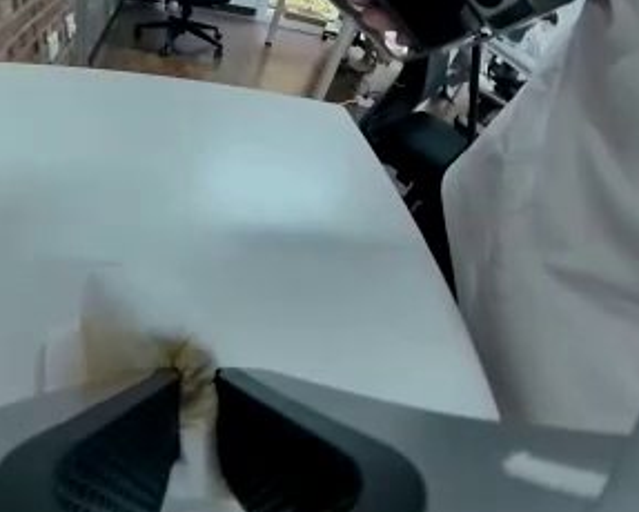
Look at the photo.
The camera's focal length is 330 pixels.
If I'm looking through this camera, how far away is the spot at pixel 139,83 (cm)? About 21.5 centimeters
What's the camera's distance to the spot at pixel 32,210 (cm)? About 12.0 centimeters
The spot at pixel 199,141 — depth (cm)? About 20.3 centimeters
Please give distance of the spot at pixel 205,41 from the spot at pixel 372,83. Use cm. About 128.1 centimeters
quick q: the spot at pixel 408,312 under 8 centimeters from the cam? No
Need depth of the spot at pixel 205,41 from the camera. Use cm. About 197.0 centimeters
